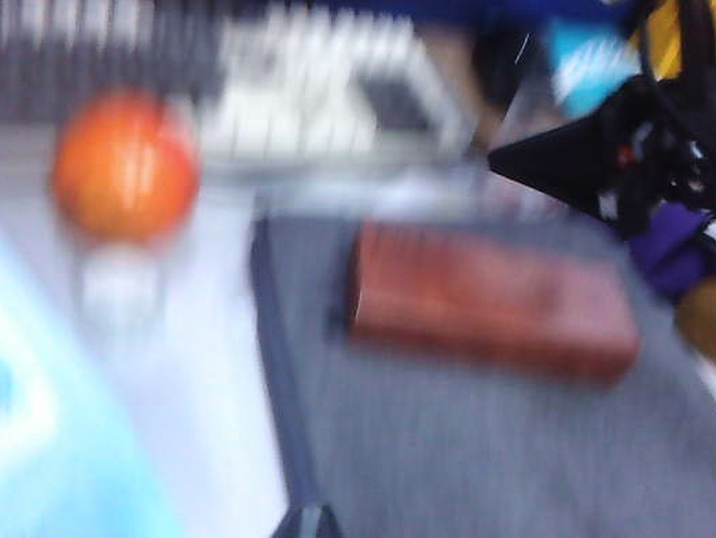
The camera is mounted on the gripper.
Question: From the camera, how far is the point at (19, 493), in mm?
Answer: 219 millimeters

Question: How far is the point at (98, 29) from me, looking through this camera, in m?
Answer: 0.404 meters

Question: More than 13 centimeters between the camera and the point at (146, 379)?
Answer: yes

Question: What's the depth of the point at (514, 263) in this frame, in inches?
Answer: 14.1 inches

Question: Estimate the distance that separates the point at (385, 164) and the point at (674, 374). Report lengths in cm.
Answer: 24.9 centimeters

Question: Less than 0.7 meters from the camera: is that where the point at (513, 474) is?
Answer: yes

